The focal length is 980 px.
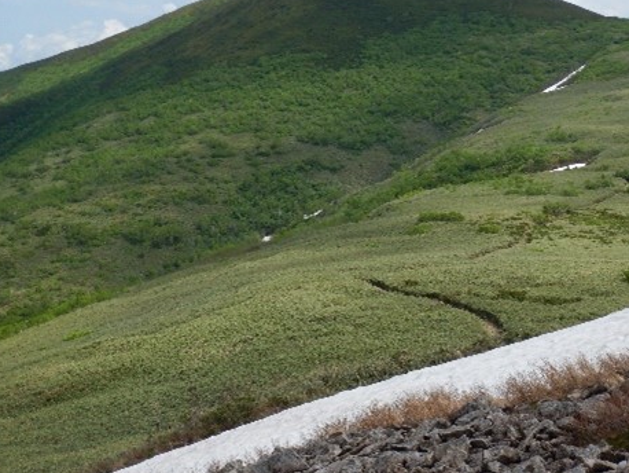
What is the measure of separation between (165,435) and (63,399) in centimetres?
708

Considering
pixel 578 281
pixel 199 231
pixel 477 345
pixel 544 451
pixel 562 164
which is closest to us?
pixel 544 451

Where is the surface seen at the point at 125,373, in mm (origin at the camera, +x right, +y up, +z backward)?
(-6121, -4422, -32476)

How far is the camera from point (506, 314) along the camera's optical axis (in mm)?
29831

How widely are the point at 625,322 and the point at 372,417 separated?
846 cm

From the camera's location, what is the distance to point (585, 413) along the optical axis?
12.8 m

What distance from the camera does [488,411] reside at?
47.4 feet

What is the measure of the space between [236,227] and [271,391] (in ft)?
171

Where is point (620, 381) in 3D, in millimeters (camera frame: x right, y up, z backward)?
(4392, -2081, -14122)

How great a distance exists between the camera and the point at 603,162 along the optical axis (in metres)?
61.8

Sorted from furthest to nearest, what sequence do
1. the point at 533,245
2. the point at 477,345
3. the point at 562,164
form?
the point at 562,164, the point at 533,245, the point at 477,345

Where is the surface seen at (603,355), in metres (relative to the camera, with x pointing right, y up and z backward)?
(5.69, -2.34, -19.33)

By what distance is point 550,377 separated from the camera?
15.8 meters

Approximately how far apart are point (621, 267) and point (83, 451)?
62.4 ft

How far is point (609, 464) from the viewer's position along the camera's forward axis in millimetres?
11062

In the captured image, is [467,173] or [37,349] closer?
[37,349]

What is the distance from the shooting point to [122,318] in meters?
43.5

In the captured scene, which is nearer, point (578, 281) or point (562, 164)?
point (578, 281)

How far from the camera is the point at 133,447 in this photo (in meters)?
25.9

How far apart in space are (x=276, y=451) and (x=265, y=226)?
63.3 meters

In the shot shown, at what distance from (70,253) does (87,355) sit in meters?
40.9

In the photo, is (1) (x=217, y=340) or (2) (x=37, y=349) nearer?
(1) (x=217, y=340)

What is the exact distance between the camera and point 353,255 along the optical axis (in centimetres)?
4329
